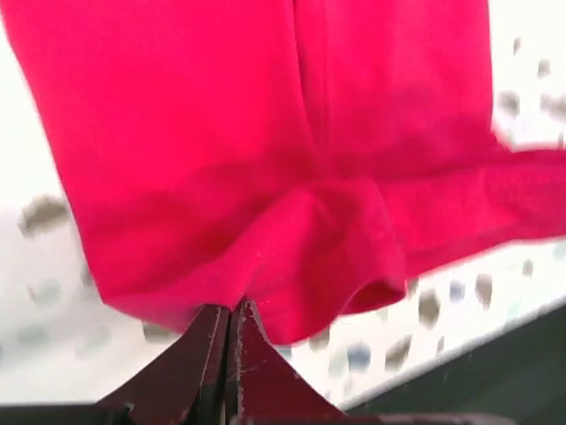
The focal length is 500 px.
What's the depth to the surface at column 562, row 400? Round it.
The camera is separated from the surface at column 562, row 400 by 0.33 m.
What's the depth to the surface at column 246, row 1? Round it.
The camera is separated from the surface at column 246, row 1 by 0.20 m.
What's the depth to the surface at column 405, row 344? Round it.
The camera is separated from the surface at column 405, row 344 by 0.27 m.
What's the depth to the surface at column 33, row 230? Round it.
The camera is separated from the surface at column 33, row 230 by 0.19 m.
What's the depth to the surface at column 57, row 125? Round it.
The camera is separated from the surface at column 57, row 125 by 0.18 m.
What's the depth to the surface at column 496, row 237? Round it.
The camera is separated from the surface at column 496, row 237 by 0.22 m.
